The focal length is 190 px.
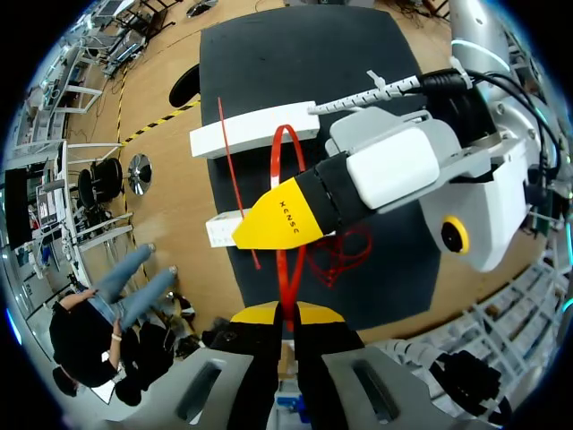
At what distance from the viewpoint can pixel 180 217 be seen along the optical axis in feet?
4.44

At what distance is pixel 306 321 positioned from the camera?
0.08 meters

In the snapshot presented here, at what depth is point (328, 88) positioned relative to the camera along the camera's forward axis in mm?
404

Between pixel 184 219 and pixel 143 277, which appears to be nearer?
pixel 184 219

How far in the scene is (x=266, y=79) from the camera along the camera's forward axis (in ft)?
1.33

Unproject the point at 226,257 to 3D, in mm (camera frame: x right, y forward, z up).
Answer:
(-504, 1406, -281)

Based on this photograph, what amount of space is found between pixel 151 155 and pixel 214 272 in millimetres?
1162

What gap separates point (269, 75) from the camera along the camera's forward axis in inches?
15.81

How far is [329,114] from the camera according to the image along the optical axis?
0.42m

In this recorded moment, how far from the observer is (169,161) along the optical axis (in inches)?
49.11

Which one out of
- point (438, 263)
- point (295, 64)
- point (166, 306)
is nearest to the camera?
point (295, 64)

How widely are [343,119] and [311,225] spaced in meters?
0.05

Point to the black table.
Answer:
(269, 54)

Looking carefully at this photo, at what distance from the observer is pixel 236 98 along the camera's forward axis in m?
0.42

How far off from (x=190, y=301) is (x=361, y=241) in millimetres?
1752

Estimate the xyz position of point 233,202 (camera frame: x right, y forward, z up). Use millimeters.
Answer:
(-155, 496, 51)

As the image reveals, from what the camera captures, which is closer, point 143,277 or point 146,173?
point 146,173

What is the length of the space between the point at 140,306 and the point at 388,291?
1450mm

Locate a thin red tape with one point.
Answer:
(276, 165)

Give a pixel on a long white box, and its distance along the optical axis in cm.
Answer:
(255, 135), 34.6 cm
